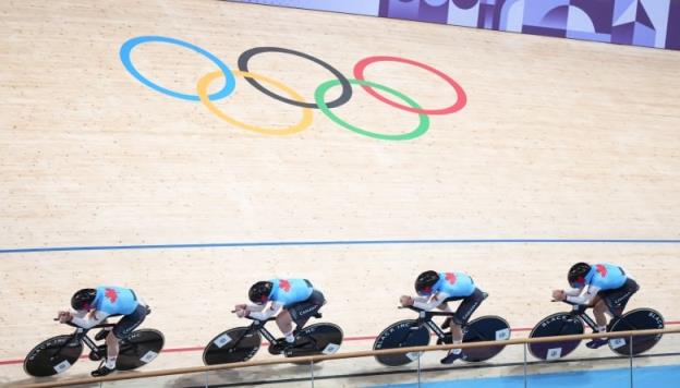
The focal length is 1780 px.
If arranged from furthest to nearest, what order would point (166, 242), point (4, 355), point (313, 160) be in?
point (313, 160) → point (166, 242) → point (4, 355)

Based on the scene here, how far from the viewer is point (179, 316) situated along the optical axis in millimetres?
14141

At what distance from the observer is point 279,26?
22.7 metres

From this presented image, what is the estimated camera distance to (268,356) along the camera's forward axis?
44.0 ft

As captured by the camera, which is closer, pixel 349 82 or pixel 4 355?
pixel 4 355

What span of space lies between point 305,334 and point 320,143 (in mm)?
6611

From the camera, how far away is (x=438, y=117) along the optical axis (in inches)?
819

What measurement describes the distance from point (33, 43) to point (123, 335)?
8.20m

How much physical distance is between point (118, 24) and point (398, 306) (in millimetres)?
8207

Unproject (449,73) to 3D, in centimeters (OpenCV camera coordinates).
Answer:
(139, -153, 2261)

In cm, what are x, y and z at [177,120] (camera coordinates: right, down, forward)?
(-171, -77, 1864)

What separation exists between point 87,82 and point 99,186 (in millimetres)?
2694

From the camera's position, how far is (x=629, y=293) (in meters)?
13.1

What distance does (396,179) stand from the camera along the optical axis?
60.9ft

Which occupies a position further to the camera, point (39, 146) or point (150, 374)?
point (39, 146)

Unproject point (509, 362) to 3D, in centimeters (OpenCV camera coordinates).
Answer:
(102, 101, 1071)

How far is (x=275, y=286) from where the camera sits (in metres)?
12.2

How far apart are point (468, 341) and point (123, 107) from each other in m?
6.67

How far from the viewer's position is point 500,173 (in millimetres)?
19312

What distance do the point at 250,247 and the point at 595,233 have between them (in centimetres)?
389

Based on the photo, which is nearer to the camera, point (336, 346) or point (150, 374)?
point (150, 374)

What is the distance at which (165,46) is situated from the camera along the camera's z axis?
20.7 metres

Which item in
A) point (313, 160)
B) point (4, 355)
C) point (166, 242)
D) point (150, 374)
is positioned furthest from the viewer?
point (313, 160)
